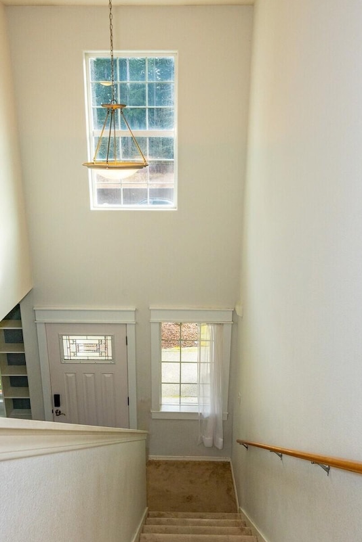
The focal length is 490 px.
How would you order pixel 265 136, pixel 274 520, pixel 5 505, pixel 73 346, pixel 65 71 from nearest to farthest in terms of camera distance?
pixel 5 505 < pixel 274 520 < pixel 265 136 < pixel 65 71 < pixel 73 346

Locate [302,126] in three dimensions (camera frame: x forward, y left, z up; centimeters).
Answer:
(275, -68, 80)

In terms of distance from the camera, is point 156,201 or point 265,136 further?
point 156,201

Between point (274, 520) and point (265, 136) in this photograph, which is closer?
point (274, 520)

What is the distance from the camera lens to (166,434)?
6156 mm

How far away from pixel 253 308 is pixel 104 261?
1854mm

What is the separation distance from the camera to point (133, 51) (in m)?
4.85

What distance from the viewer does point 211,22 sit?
188 inches

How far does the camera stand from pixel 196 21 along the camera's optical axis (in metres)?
4.77

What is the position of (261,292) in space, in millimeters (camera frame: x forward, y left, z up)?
(4103, -671, -182)

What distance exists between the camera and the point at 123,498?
11.1ft

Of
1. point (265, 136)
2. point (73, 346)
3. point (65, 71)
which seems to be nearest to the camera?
point (265, 136)

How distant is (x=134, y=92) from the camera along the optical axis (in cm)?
508

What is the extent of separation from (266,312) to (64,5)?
3.47m

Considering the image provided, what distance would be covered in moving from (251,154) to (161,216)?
1.18 m

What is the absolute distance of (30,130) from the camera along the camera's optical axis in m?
5.03

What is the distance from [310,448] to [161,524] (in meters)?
2.81

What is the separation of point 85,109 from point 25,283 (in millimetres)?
1949

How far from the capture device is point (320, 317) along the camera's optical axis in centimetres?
236

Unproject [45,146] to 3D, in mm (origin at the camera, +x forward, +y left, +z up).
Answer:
(5067, 1401, 1291)

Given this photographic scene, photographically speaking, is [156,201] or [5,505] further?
[156,201]

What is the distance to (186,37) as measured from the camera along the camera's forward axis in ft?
15.8

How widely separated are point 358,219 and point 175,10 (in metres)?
3.75
